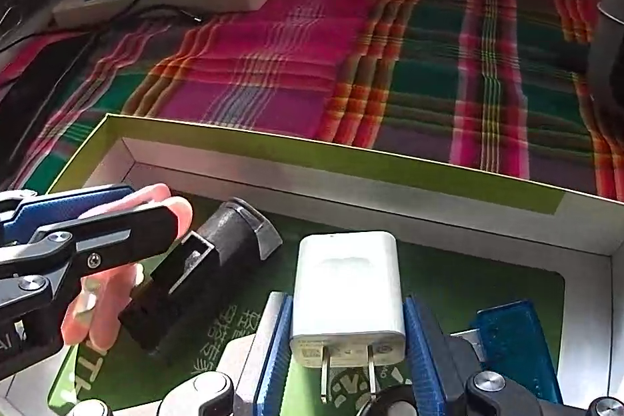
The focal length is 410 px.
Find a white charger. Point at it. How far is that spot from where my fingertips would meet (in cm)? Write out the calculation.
Where the fingertips would meet: pixel (347, 314), depth: about 12.9 cm
White charger: pixel (347, 287), depth: about 11.7 cm
Forward = object depth - fingertip depth = 11.7 - 12.9 = -1.2 cm
Right of the fingertips: about 0.0 cm
Down from the fingertips: about -1.2 cm
Straight-line distance = sqrt(forward^2 + right^2 + down^2) = sqrt((-1.2)^2 + 0.0^2 + (-1.2)^2) = 1.7 cm
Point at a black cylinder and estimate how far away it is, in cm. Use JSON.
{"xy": [227, 247], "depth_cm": 13.8}
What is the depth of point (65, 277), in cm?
9.0
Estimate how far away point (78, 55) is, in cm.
27.0
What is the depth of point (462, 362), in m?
0.088
